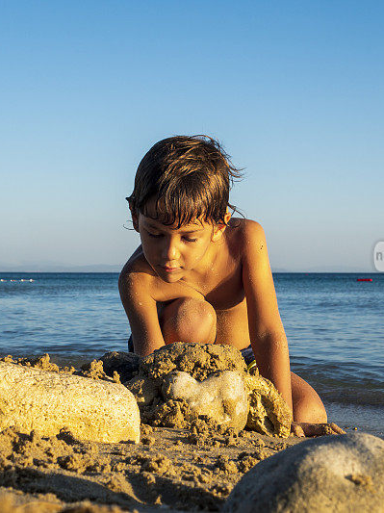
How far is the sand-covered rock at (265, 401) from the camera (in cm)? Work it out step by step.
Opposite edges: (266, 379), (266, 435)
True span: about 30.9 cm
Apparent span = 435 - 379 = 56 px
Focal length: about 610 px
Distance from the camera = focal length * true span / apparent span = 610 * 30.9 / 56 = 336.6 cm
